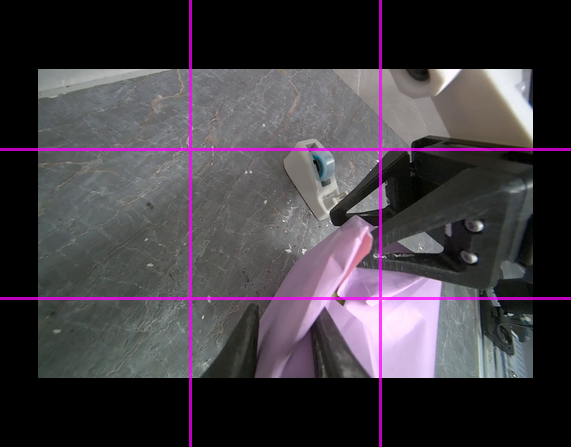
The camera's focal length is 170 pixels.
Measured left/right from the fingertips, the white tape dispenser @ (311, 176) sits 4.3 cm to the right.
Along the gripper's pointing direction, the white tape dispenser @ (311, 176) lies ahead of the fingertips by 19.7 cm.
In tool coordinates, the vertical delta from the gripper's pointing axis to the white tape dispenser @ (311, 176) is 2.0 cm up.
